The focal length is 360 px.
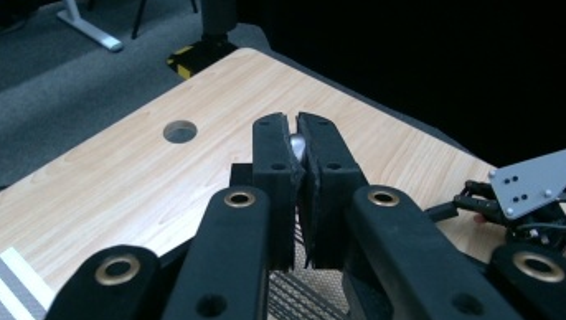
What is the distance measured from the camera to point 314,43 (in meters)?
1.353

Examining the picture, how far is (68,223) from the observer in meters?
0.409

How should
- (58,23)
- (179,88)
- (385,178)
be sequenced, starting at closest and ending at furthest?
(385,178), (179,88), (58,23)

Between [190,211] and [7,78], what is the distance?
165.6 centimetres

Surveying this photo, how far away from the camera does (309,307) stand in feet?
1.178

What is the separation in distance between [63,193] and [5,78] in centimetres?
154.8

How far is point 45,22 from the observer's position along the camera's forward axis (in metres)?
1.887

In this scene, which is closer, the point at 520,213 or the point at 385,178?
the point at 520,213

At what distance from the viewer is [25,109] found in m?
1.438

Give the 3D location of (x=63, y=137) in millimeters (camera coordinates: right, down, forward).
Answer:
(-854, -87, 1352)

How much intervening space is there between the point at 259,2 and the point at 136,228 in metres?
1.308

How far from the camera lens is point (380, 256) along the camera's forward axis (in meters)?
0.066

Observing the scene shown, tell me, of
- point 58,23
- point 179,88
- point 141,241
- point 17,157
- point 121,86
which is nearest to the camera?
point 141,241

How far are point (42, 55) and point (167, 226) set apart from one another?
1.744m

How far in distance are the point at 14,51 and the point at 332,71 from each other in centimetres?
155.8

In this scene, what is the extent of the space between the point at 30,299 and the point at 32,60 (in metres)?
1.729

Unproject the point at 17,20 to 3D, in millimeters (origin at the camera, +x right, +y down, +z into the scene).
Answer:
(-1438, -755, 1859)

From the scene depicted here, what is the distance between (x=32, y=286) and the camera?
35.9cm

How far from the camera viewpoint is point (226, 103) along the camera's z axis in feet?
1.886

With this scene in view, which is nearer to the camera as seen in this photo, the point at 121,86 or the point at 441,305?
the point at 441,305

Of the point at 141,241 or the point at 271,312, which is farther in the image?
the point at 141,241

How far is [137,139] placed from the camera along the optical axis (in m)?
0.508

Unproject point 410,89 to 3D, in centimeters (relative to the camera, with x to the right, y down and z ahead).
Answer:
(39.6, -22.0, 113.4)
